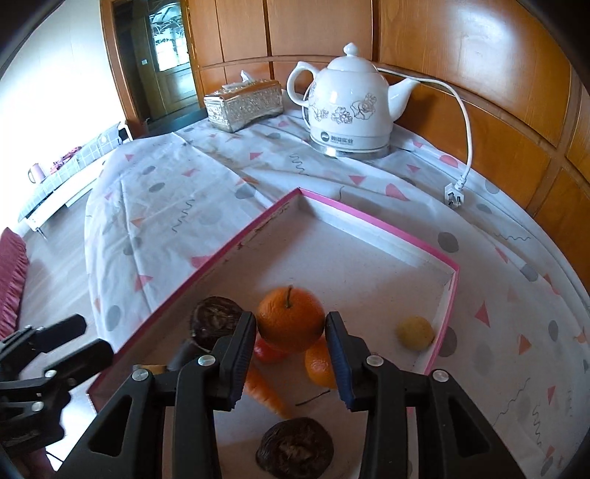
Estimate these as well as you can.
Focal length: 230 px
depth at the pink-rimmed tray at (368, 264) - 0.21 m
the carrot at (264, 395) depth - 0.13 m
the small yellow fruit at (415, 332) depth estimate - 0.14 m
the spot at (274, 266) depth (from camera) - 0.21 m
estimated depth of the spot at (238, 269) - 0.21 m
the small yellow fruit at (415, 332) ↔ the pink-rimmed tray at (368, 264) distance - 0.08 m
